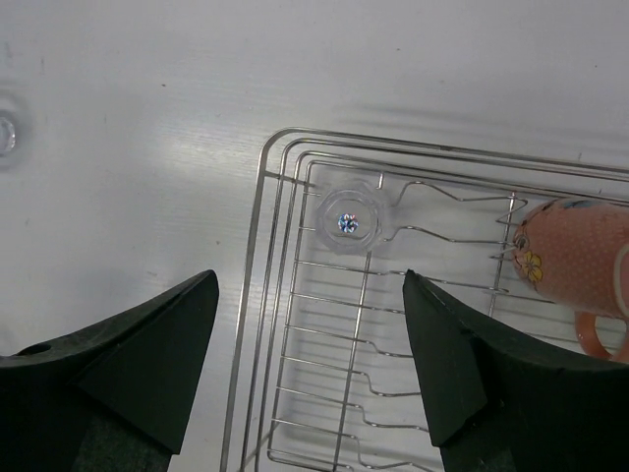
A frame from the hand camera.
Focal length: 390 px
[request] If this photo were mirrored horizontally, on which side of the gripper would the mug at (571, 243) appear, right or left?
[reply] Left
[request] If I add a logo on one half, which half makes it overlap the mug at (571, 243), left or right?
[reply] Right
